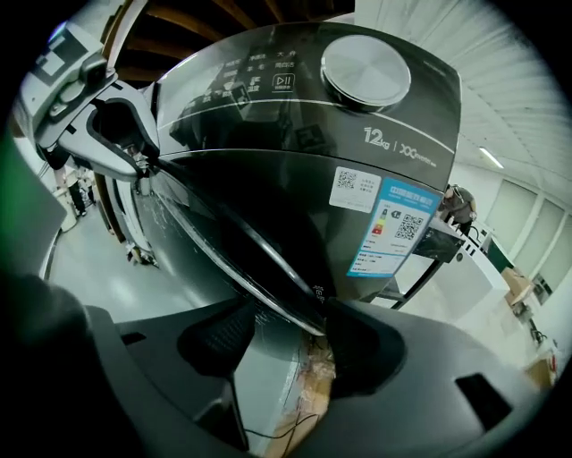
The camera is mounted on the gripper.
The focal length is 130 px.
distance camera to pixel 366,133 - 0.08 metres
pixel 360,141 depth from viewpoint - 0.09 metres
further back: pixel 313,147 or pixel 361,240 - pixel 361,240
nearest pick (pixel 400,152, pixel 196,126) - pixel 400,152
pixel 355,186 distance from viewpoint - 0.11 metres
